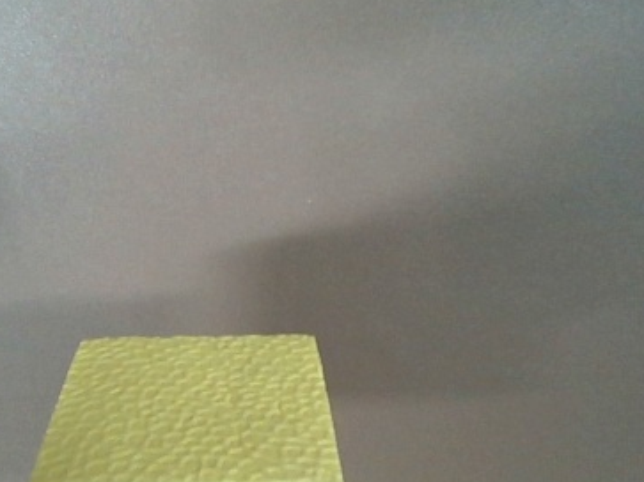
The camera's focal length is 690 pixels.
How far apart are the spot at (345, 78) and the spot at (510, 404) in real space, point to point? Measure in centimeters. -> ~14.1 centimeters
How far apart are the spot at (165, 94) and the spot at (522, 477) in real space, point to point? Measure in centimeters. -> ~20.6 centimeters
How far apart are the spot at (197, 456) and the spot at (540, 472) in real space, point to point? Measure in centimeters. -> ~20.1 centimeters
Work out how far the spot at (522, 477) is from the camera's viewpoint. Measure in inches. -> ~11.3 inches
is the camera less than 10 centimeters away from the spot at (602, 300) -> No
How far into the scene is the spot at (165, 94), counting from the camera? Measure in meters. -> ~0.230 meters
